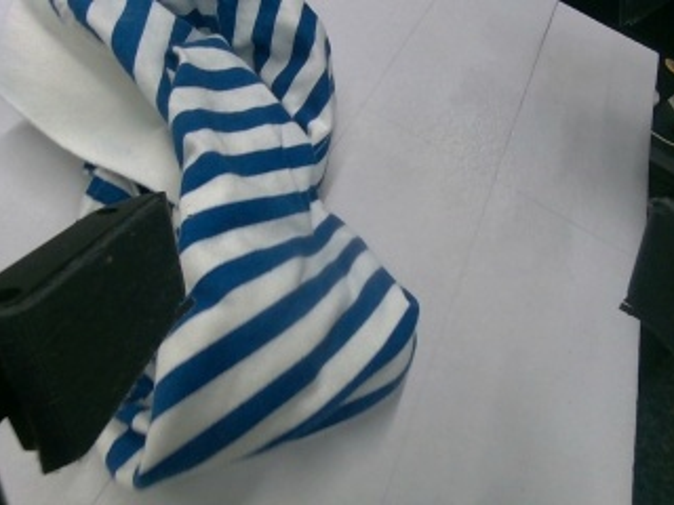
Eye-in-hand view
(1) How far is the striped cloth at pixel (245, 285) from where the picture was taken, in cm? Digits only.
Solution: 14.1
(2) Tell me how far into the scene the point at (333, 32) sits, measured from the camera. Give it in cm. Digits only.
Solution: 30.5
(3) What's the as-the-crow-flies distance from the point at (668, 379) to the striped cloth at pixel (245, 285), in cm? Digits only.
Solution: 23.5
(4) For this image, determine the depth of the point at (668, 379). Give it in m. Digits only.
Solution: 0.233
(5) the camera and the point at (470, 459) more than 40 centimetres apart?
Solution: No.
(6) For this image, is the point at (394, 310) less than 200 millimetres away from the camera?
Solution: Yes.
